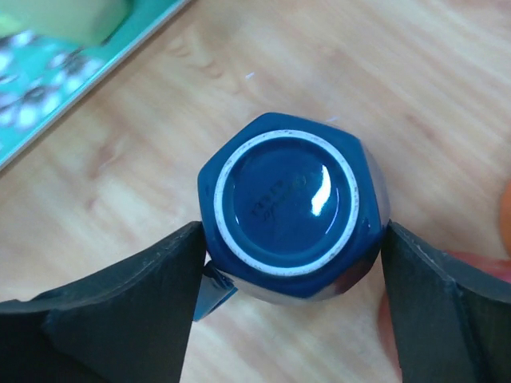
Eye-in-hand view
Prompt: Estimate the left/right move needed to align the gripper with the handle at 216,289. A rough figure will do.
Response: 0.03 metres to the left.

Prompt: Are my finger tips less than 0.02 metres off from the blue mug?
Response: No.

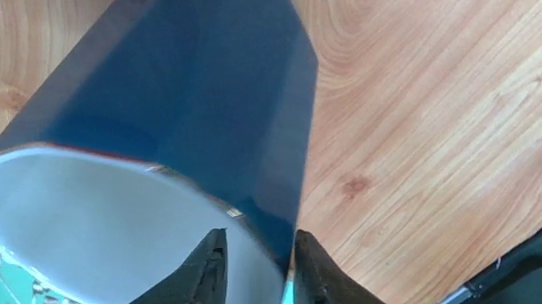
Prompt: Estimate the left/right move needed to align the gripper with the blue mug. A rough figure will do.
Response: 0.03 metres to the left.

